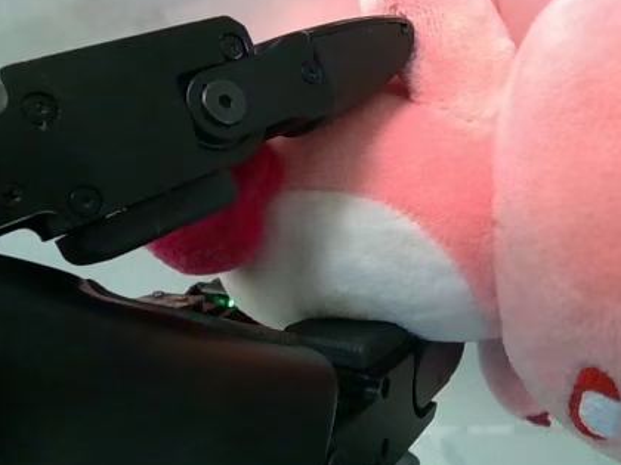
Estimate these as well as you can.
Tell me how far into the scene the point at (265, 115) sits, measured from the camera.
8.9 cm
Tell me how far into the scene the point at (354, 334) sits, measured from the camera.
10.5 cm
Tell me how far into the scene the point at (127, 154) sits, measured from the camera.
7.8 cm
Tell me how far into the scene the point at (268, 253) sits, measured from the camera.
11.6 cm
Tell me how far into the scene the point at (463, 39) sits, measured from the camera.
11.4 cm
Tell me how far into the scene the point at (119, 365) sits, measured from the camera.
6.4 cm
